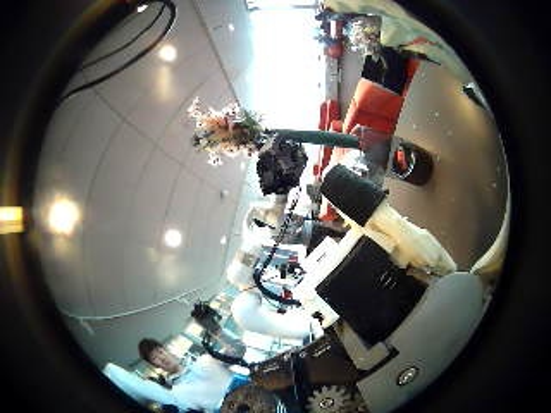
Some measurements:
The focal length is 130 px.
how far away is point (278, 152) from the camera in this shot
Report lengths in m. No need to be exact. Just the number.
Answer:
0.27
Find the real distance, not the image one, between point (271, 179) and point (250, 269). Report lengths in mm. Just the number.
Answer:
336
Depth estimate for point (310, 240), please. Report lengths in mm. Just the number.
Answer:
1551
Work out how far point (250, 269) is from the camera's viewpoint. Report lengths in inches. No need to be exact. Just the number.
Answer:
18
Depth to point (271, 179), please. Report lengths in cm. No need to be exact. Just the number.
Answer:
43
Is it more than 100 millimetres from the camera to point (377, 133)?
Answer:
yes
